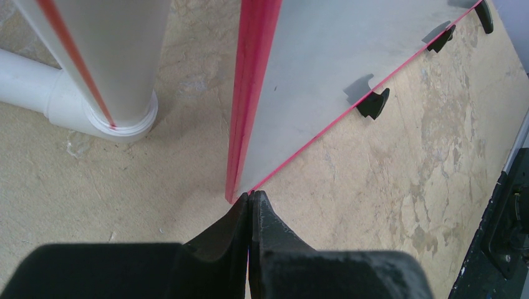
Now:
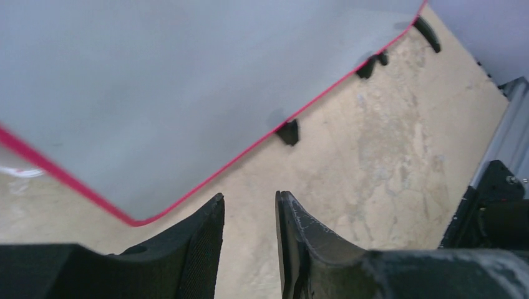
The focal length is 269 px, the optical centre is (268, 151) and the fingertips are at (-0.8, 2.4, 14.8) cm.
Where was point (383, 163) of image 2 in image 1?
[441, 144]
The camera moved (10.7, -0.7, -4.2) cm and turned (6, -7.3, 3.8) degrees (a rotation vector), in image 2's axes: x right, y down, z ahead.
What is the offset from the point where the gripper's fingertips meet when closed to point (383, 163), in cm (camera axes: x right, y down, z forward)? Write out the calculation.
Match in image 1: (441, 144)
Lens distortion: small
Without the rotation = (441, 144) rotated by (-6, 7.3, -3.8) degrees = (494, 159)
Parallax in x = 494 − 383 = 111 px
Pixels from centre = 494 − 268 = 226 px
Depth = (focal length × move right − pixels from centre × move ahead) ÷ parallax = (269 × 10.7 − 226 × (-4.2)) ÷ 111 = (2878.3 − (-949.2)) ÷ 111 = 3827.5 ÷ 111 = 34.5 cm
Right of the camera ≈ 14.9 cm
Down from the camera ≈ 1.5 cm
Offset = (right, down, depth) − fingertips = (14.9, 1.5, 34.5) − (-0.8, 2.4, 14.8) = (15.7, -0.9, 19.7) cm
Between the fingers? no
